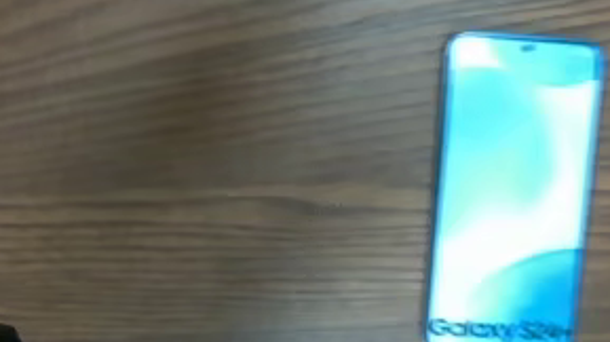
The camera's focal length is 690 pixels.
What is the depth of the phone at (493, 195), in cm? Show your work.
Physical size ≈ 7.6 cm
Opposite edges: (436, 191), (590, 202)
Size in the image = √((590 - 436)² + (202 - 191)²) = 154 px
Distance from the camera = focal length × physical size / size in the image = 690 × 7.6 / 154 = 34.1 cm
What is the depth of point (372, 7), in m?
0.325
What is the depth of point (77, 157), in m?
0.322
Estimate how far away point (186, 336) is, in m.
0.336
